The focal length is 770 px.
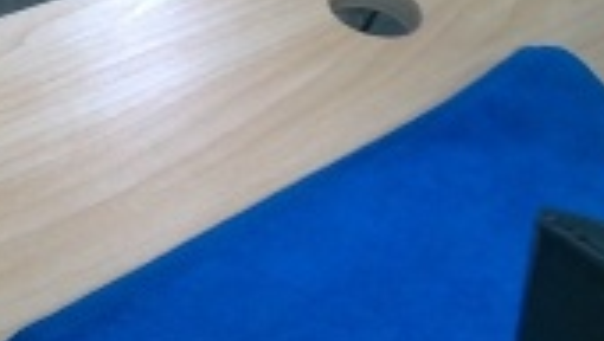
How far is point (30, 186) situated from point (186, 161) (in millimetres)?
65

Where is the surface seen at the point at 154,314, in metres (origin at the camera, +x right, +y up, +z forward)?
(-0.051, -0.050, 0.260)

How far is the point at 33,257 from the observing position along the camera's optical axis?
26.7 centimetres

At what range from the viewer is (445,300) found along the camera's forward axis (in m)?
0.29

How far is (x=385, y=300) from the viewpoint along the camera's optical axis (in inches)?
11.27

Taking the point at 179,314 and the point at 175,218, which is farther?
the point at 175,218

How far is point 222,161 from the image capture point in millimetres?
321

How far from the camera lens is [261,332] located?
26.6 centimetres

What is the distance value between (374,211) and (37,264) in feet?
0.44

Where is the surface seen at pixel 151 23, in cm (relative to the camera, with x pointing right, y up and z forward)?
(-7.4, 7.2, 37.5)

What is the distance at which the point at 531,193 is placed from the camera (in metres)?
0.34

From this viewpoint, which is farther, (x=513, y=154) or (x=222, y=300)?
(x=513, y=154)

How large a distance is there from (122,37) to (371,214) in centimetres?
14.7

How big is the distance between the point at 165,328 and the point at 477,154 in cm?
16.2

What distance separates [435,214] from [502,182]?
0.04 meters

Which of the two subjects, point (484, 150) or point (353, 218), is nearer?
point (353, 218)

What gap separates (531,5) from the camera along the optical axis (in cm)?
45.0

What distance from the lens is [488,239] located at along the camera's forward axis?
318mm

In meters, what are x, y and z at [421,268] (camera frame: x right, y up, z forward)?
(0.043, -0.037, 0.300)

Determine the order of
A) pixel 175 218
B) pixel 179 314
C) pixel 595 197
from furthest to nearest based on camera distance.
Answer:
pixel 595 197, pixel 175 218, pixel 179 314

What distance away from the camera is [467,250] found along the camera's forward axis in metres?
0.31

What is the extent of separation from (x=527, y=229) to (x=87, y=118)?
18.5 cm

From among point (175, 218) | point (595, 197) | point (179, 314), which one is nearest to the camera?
point (179, 314)
